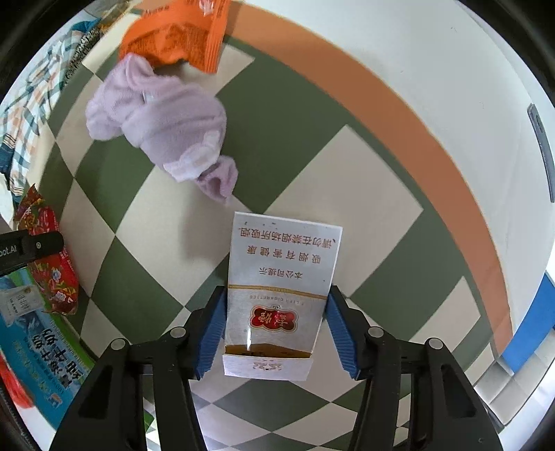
How far is the surface at (255, 398) from me, looking through this camera, in meters?
0.128 m
Find the depth of the surface at (224, 149). I need it in meters.
0.104 m
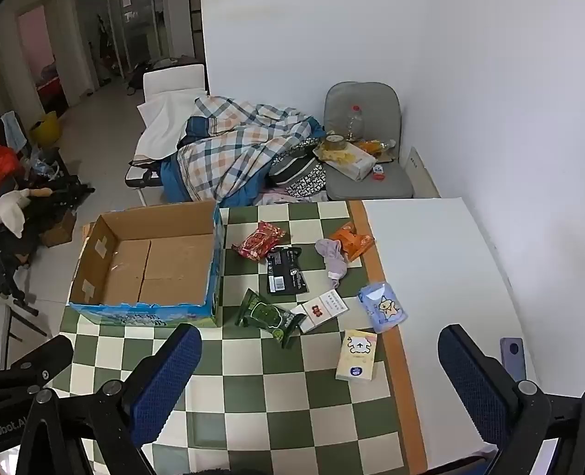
How far is the surface at (98, 361) from me, looking through this camera, in meters?
0.484 m
Find the depth of the surface at (274, 209). I need it in meters.
0.746 m
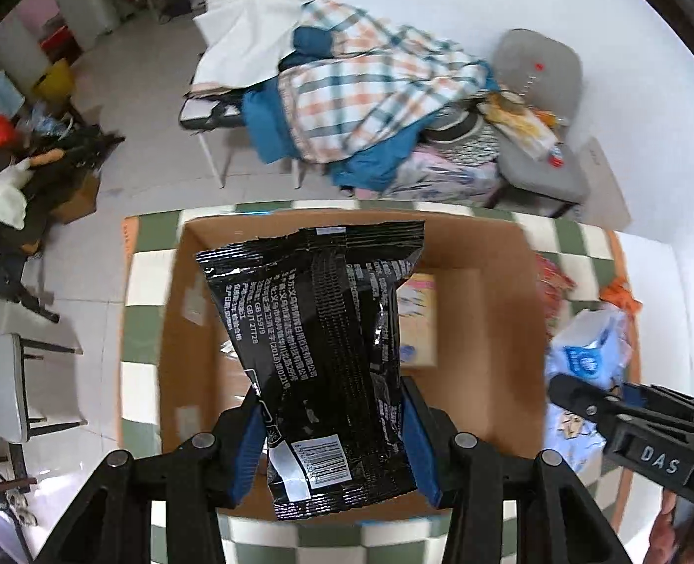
How far is the surface at (229, 103) from me, looking through this camera, in meters?
0.789 m
Find the depth of the surface at (152, 467). I need it in meters.
0.058 m
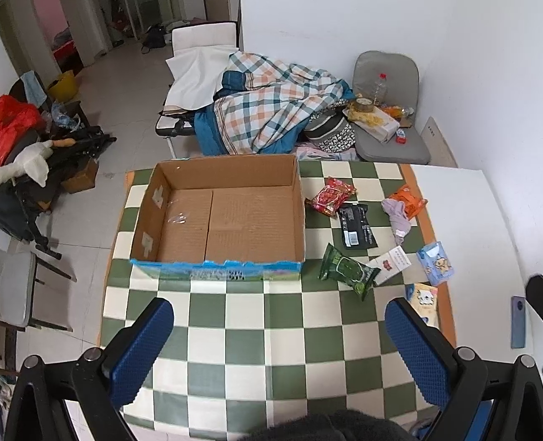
How far is the surface at (230, 313) from me, looking through this camera, in meters?
0.469 m
Find the depth of the surface at (72, 133). I need it in meters.
1.414 m
